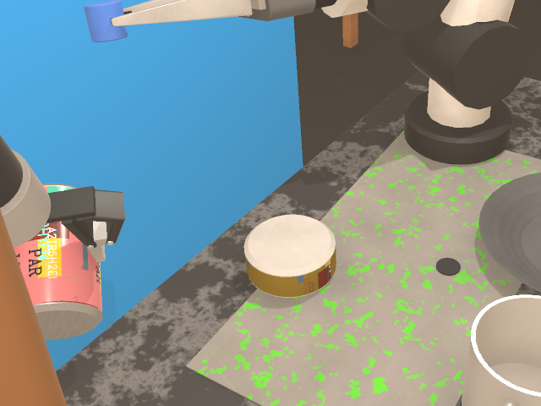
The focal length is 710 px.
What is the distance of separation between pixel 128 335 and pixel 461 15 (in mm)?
450

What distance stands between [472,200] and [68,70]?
486 millimetres

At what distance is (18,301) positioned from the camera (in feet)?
0.87

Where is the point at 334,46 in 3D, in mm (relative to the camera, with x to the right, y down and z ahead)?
(223, -545, 2463)

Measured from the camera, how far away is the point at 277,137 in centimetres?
123.3

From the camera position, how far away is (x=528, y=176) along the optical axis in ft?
2.36

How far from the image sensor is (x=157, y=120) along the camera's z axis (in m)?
0.98

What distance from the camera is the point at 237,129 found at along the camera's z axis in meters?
1.13

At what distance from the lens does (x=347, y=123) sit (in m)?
2.06

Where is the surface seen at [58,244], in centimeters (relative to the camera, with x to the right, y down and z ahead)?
(-16.4, 3.2, 55.6)

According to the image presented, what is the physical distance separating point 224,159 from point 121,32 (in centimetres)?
55.0

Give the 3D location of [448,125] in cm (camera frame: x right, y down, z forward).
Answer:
(19.9, -8.7, 78.3)

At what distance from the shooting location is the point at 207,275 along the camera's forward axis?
26.72 inches

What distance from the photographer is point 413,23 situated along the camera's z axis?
68.5 cm

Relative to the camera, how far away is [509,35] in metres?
0.70
